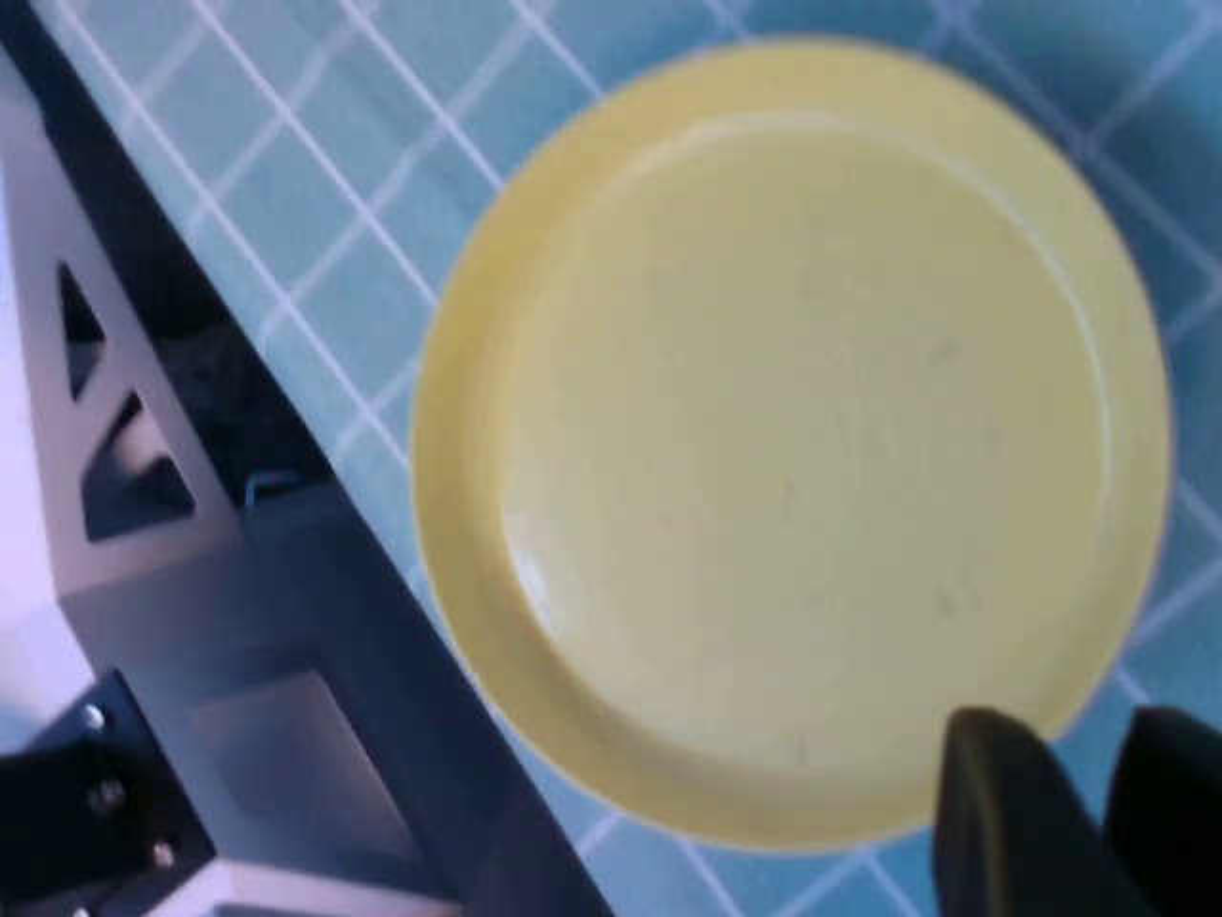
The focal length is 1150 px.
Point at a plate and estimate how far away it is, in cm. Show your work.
Location: (791, 444)
Endpoints: (464, 659), (1114, 229)
Span in pixels = √((1114 − 464)² + (659 − 229)²) = 779 px
Actual span ≈ 21.3 cm
Distance = focal length × actual span / span in pixels = 1150 × 21.3 / 779 = 31.4 cm
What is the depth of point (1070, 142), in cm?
30.2
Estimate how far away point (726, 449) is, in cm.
32.9
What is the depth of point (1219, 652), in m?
0.285
